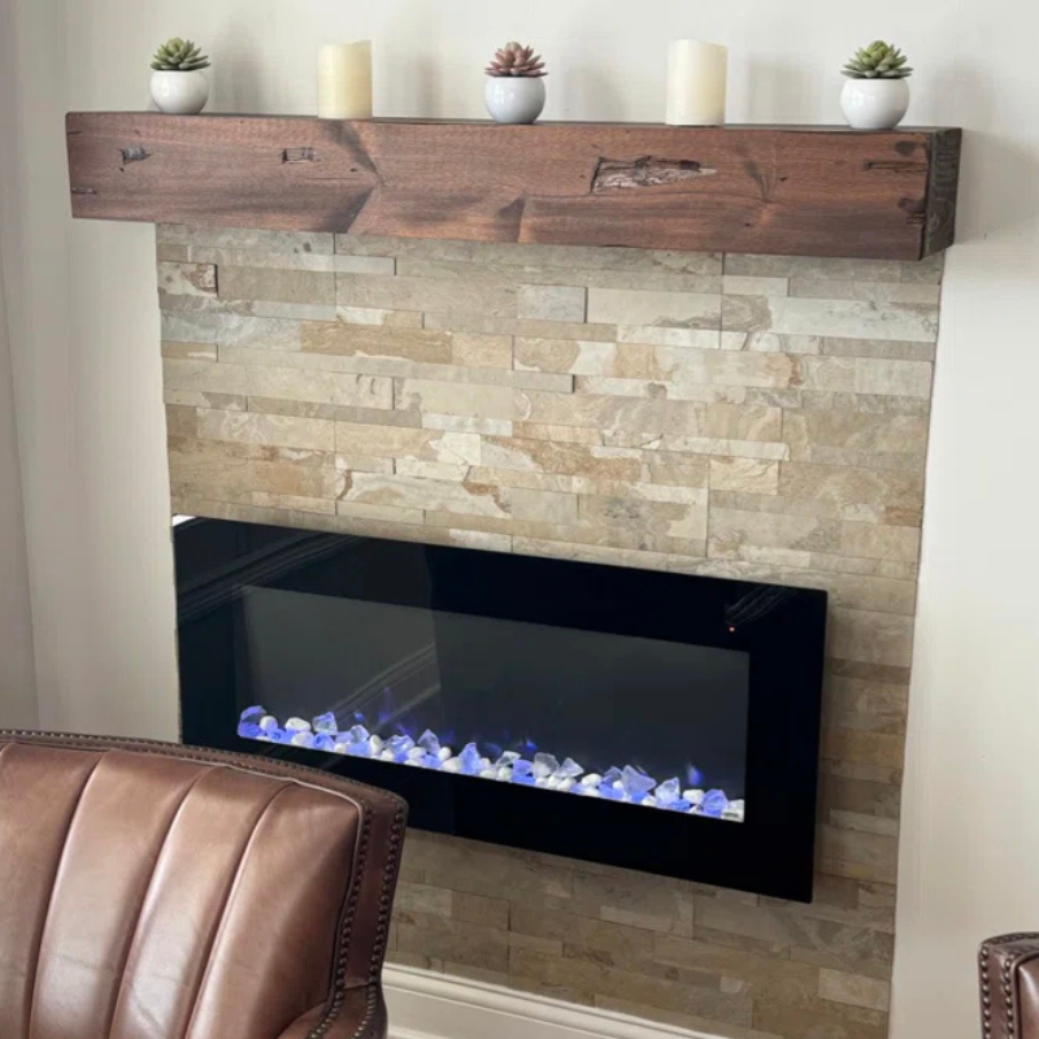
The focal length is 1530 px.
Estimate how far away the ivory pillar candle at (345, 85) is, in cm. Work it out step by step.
Opposite edges: (345, 42), (345, 119)
Actual span ~ 11.7 cm
Span in the image = 119 - 42 = 77 px
Distance = focal length * actual span / span in the image = 1530 * 11.7 / 77 = 232.5 cm
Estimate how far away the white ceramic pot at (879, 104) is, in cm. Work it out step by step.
Opposite edges: (840, 104), (909, 104)
Actual span ~ 9.3 cm
Span in the image = 909 - 840 = 69 px
Distance = focal length * actual span / span in the image = 1530 * 9.3 / 69 = 206.2 cm
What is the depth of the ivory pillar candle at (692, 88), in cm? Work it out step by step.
Opposite edges: (695, 40), (695, 126)
Actual span ~ 12.0 cm
Span in the image = 126 - 40 = 86 px
Distance = focal length * actual span / span in the image = 1530 * 12.0 / 86 = 213.5 cm
